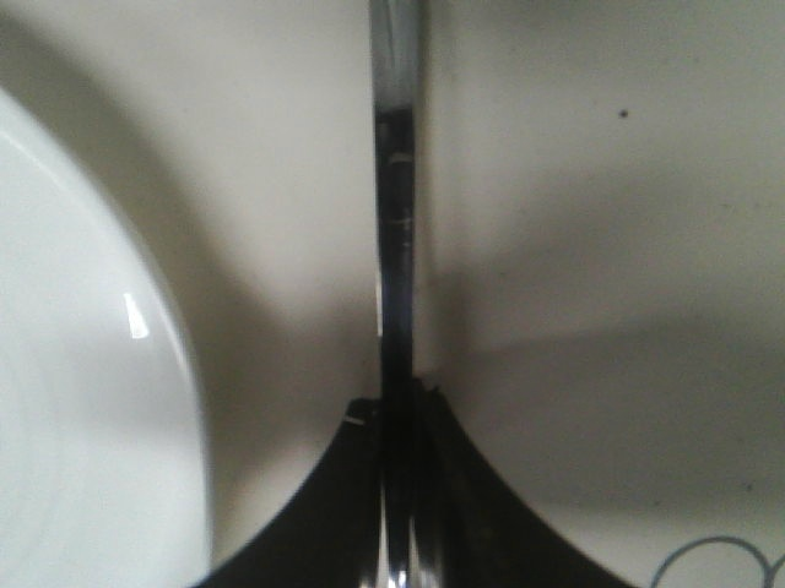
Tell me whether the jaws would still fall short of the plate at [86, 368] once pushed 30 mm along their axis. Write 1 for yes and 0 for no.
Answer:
0
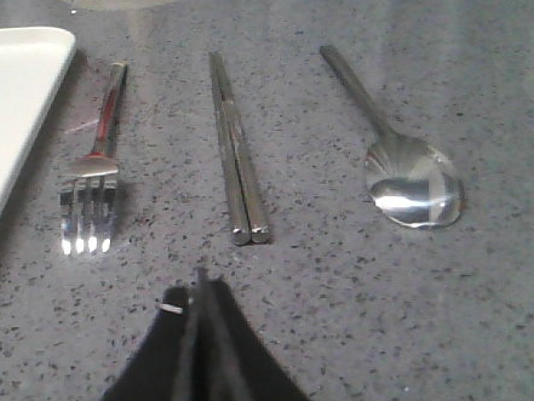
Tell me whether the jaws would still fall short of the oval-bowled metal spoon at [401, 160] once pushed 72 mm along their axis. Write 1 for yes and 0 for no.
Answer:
1
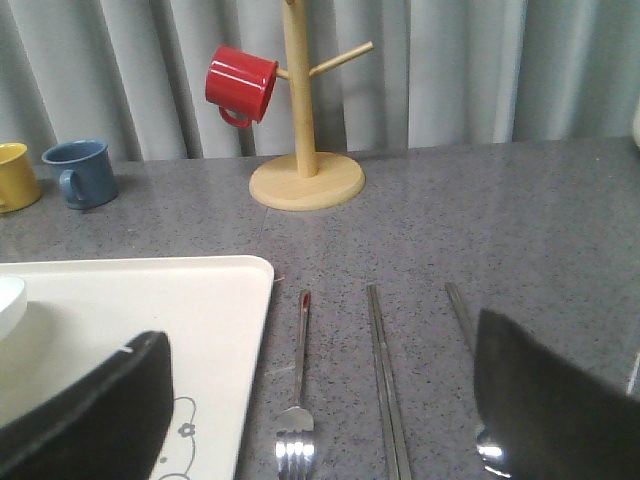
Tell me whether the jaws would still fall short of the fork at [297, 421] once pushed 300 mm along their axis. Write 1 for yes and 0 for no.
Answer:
0
